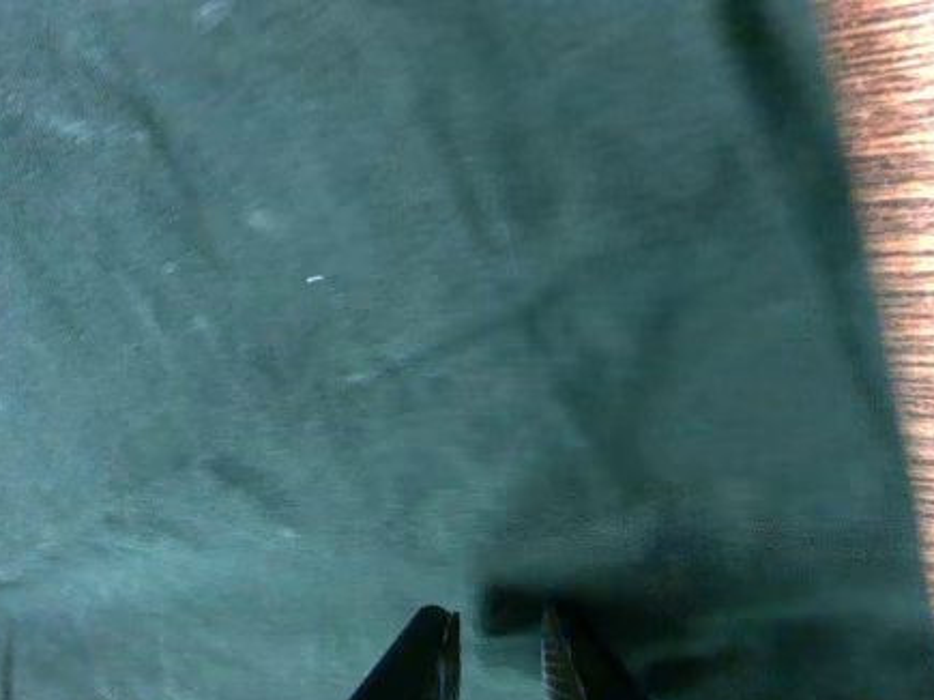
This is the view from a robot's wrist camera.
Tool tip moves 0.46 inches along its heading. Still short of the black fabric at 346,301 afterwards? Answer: yes
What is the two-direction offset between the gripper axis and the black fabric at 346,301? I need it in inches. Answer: left by 0.9 inches / up by 1.6 inches
